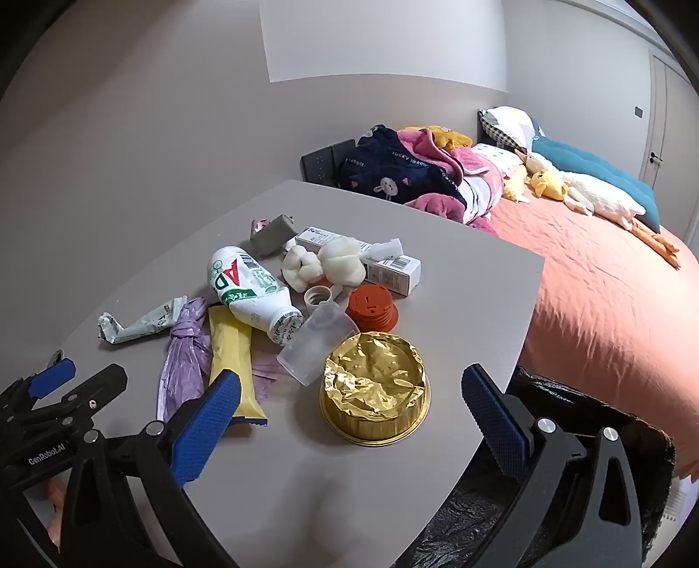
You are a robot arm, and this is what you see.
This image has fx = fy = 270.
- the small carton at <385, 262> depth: 25.2 cm.
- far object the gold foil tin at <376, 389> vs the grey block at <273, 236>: The grey block.
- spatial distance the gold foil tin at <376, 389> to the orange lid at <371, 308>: 6.7 cm.
